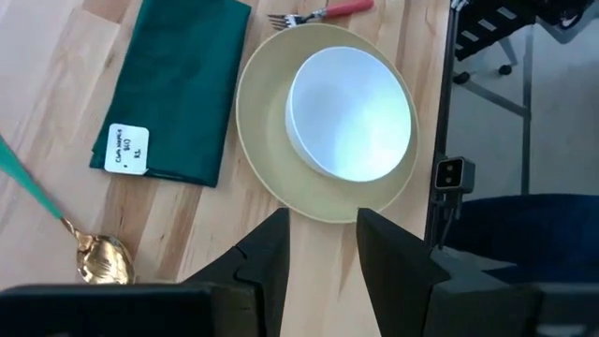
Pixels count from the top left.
Input: If the jaws kept going straight ahead, would they pass within 4.2 centimetres of the bowl at pixel <348, 122>? Yes or no?
Output: No
Input: What's the approach-axis offset to the bowl at pixel <348, 122> from the fingertips, in centimetres? Reply in plain English.
Output: The approach-axis offset between the TCP and the bowl at pixel <348, 122> is 31.2 centimetres.
Input: Where's the spoon relative to you, gripper frame, all three ways, in centimetres? Reply in plain English.
Output: Seen from the gripper's frame, the fingertips reach the spoon by moving 19.1 centimetres left, 12.0 centimetres down and 13.3 centimetres forward.
Input: Compared with the jaws, is the napkin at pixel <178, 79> on the left or the right? Reply in plain English.
Output: Relative to the end effector, the napkin falls on the left.
Input: Where does the napkin lie vertically with respect to the gripper's line of approach, according to the wrist camera, in centimetres? Reply in plain English.
Output: The gripper-frame vertical offset from the gripper line to the napkin comes out to 3.7 centimetres up.
Input: How far does the arm still need to advance before the fingertips are even with the napkin, in centimetres? Reply in plain English.
Output: Projected onto the approach axis, the distance from the fingertips to the napkin comes to 25.2 centimetres.
